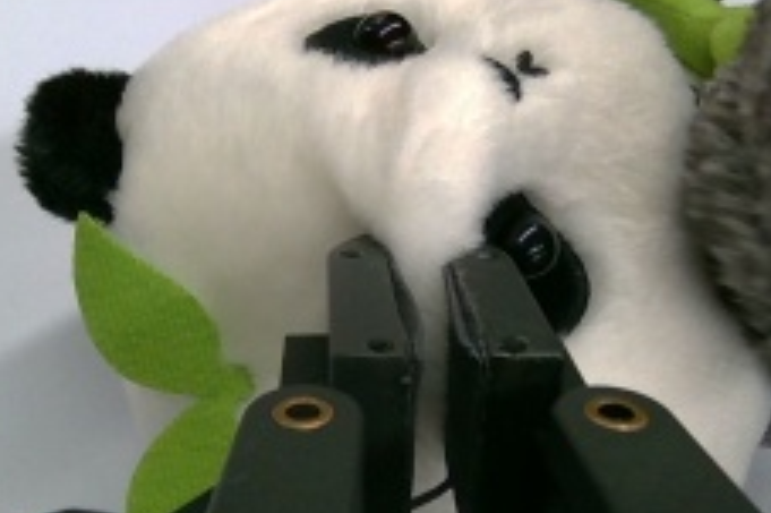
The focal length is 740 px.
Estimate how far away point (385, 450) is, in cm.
8.1
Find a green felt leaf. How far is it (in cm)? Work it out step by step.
Pixel: (147, 321)
Endpoints: (77, 255), (218, 397)
Size in the image = sqrt((218 - 77)^2 + (397 - 255)^2) = 200 px
Physical size: about 3.4 cm
Distance from the camera = focal length * physical size / size in the image = 740 * 3.4 / 200 = 12.6 cm
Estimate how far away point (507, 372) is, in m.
0.077
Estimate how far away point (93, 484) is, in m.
0.174
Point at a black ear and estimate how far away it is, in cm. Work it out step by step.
Pixel: (73, 147)
Endpoints: (64, 215), (76, 70)
Size in the image = sqrt((76 - 64)^2 + (215 - 70)^2) = 145 px
Physical size: about 2.6 cm
Distance from the camera = focal length * physical size / size in the image = 740 * 2.6 / 145 = 13.3 cm
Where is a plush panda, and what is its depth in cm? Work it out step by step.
Pixel: (443, 110)
Endpoints: (31, 113), (685, 234)
Size in the image = sqrt((685 - 31)^2 + (234 - 113)^2) = 665 px
Physical size: about 10.9 cm
Distance from the camera = focal length * physical size / size in the image = 740 * 10.9 / 665 = 12.1 cm
